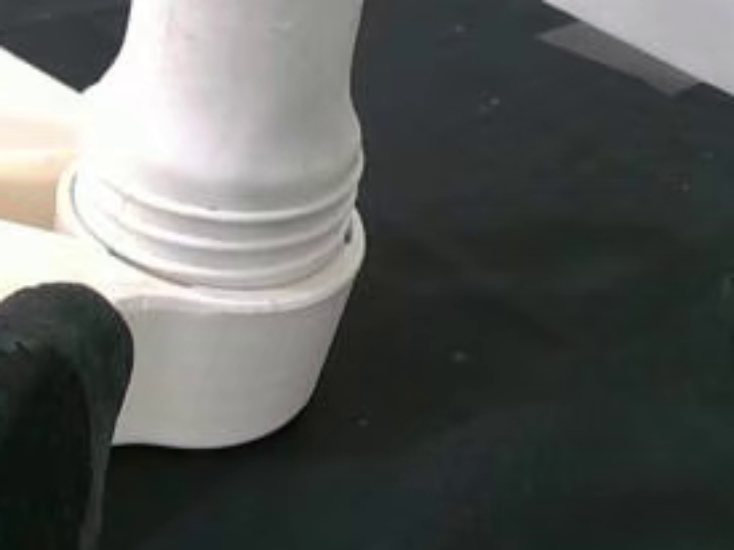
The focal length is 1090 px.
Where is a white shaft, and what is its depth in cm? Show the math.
Pixel: (222, 150)
Opposite edges: (126, 40), (351, 63)
Span in the image = sqrt((351 - 126)**2 + (63 - 40)**2) = 226 px
Real span ~ 3.7 cm
Depth = focal length * real span / span in the image = 1090 * 3.7 / 226 = 17.8 cm
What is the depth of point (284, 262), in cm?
18.7
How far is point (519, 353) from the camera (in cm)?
25.5
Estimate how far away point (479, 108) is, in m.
0.367
